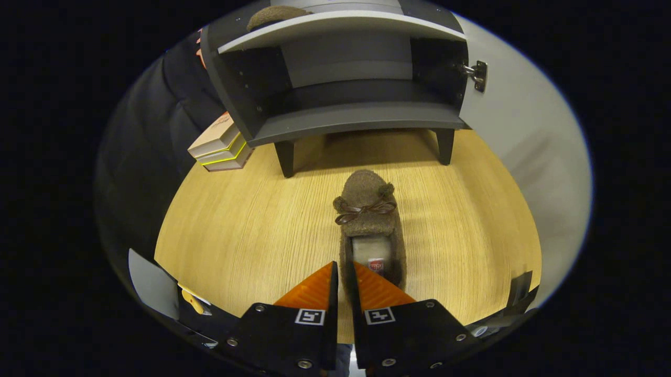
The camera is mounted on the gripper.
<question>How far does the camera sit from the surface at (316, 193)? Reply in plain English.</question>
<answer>The surface at (316, 193) has a depth from the camera of 27.4 cm.</answer>
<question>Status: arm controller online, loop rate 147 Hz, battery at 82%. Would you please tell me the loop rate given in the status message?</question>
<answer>The loop rate is 147 Hz.</answer>
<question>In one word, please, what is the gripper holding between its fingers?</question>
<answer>Nothing</answer>
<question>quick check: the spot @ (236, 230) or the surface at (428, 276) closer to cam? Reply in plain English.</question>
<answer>In the comparison between the spot @ (236, 230) and the surface at (428, 276), the closer to the camera is the surface at (428, 276).</answer>
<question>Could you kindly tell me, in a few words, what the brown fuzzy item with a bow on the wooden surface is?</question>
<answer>A brown slipper-like shoe</answer>
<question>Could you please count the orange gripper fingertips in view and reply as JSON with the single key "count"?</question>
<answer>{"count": 2}</answer>
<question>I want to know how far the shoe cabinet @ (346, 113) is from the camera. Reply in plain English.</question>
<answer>The distance between the lens and the shoe cabinet @ (346, 113) is 21.7 cm.</answer>
